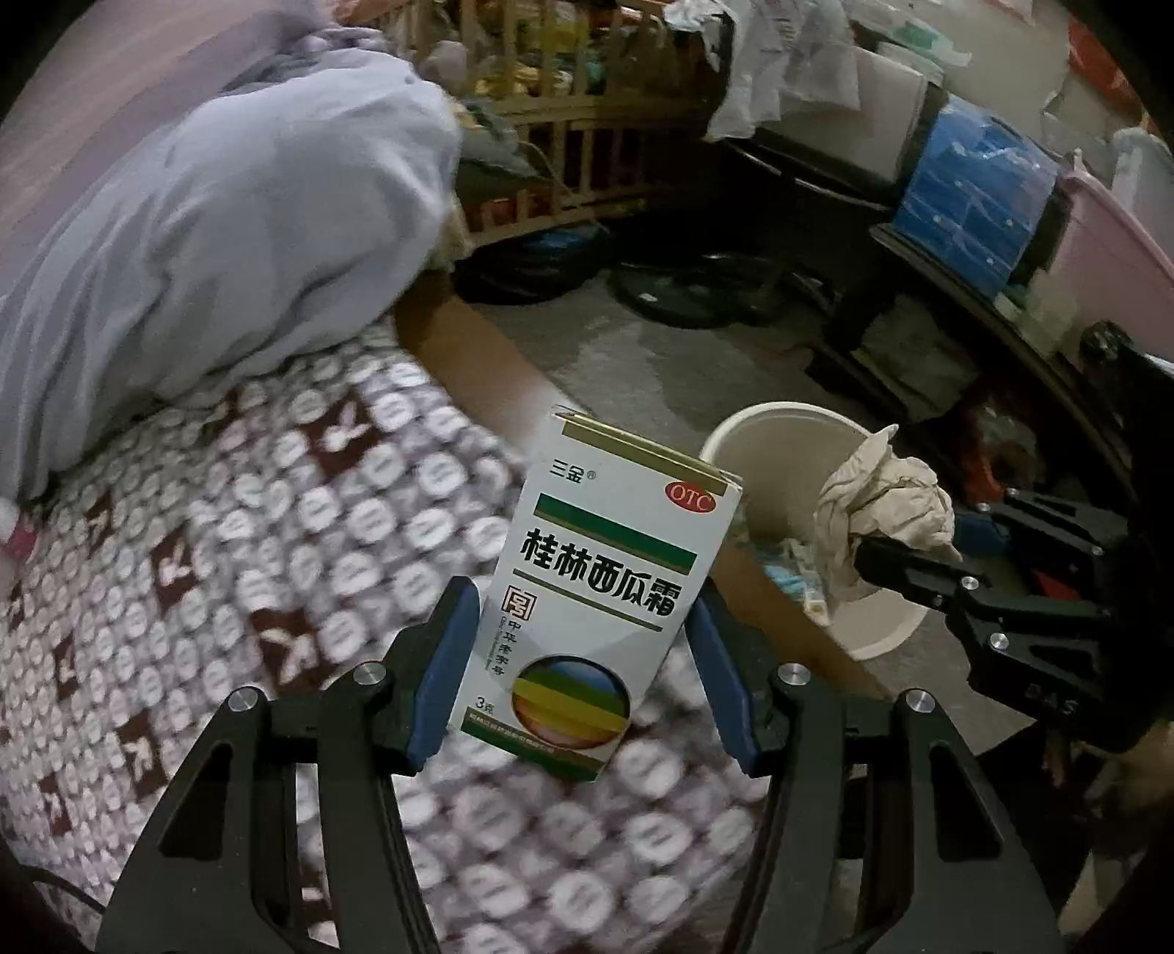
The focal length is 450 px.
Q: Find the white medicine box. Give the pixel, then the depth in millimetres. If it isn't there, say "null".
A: (598,601), 105 millimeters
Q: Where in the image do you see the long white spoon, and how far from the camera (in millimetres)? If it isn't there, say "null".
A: null
